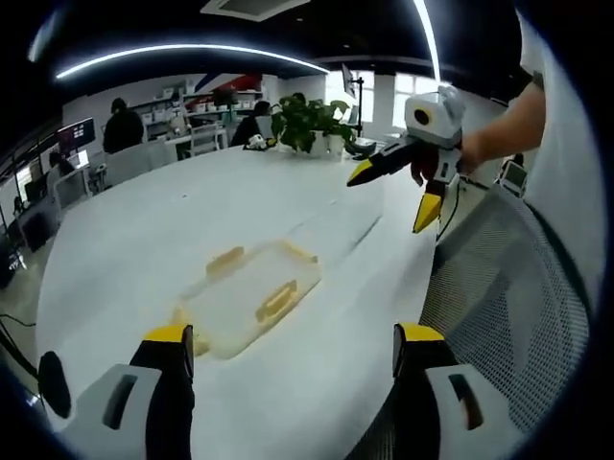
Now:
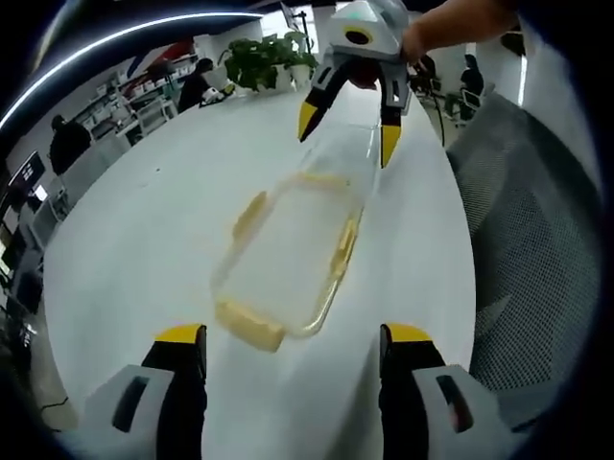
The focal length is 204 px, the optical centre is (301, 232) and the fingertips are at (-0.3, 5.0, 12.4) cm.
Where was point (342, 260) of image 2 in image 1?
[270, 315]
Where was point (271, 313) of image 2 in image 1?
[208, 332]
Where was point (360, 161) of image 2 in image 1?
[334, 245]
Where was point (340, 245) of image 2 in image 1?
[266, 304]
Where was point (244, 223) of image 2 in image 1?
[217, 265]
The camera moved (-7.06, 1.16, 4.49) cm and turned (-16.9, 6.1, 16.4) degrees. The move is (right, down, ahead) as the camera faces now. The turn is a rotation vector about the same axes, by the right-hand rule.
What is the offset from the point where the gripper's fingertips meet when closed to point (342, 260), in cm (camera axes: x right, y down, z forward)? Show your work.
In image 1: (270, 315)
Lens distortion: small
With the camera's turn undone = (270, 315) rotated by (16.9, -6.1, -16.4) degrees = (266, 260)
Parallax in x = 266 - 342 = -76 px
Pixels from centre = 266 - 301 = -35 px
Depth = (focal length * move right - pixels from centre * move ahead) / parallax = (204 * (-7.06) - (-35) * 4.49) / (-76) = (-1440.24 - (-157.15)) / (-76) = -1283.09 / (-76) = 16.9 cm
Right of the camera ≈ 3.5 cm
Down from the camera ≈ 2.4 cm
Offset = (right, down, depth) - fingertips = (3.5, 2.4, 16.9) - (-0.3, 5.0, 12.4) = (3.8, -2.6, 4.5) cm
Between the fingers? no
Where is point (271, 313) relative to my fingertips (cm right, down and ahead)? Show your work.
In image 1: (208, 332)
Lens distortion: too large to triangulate
Estimated depth ≈ 15.8 cm
Right of the camera ≈ -2.4 cm
Down from the camera ≈ 6.8 cm
Offset = (right, down, depth) - fingertips = (-2.4, 6.8, 15.8) - (-0.3, 5.0, 12.4) = (-2.1, 1.8, 3.4) cm
Between the fingers? no
